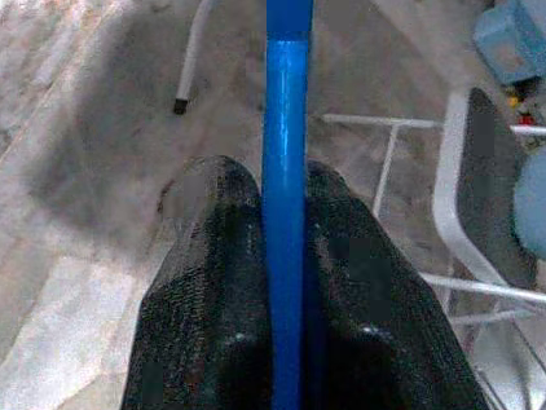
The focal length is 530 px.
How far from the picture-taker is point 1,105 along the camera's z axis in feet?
2.668

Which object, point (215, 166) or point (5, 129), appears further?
point (5, 129)

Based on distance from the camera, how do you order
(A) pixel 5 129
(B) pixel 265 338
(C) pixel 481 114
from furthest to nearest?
(C) pixel 481 114 → (A) pixel 5 129 → (B) pixel 265 338

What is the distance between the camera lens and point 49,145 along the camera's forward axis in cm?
85.5

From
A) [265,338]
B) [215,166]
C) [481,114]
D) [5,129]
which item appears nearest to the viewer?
[265,338]

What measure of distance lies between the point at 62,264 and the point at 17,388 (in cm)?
19.5

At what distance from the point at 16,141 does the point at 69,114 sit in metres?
0.105

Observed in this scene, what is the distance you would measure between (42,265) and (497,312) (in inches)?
34.25

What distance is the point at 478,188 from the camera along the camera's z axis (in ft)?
3.237

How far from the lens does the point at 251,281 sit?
0.210 feet

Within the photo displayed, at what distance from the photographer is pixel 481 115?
1045mm

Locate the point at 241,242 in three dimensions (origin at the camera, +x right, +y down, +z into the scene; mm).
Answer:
(-4, 5, 69)

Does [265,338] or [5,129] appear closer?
[265,338]

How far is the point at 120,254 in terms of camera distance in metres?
0.913

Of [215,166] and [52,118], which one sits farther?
[52,118]

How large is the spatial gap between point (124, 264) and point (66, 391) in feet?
0.724

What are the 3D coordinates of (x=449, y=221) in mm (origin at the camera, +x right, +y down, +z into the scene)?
(294, 27, 914)

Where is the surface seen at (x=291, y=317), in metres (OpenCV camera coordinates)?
(0.002, 0.015, 0.070)

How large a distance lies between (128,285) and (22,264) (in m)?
0.186

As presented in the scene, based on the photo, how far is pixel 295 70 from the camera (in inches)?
2.94

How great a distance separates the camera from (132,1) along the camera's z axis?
1.002 meters

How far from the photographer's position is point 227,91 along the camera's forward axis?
1132mm

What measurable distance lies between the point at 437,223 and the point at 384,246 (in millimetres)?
892
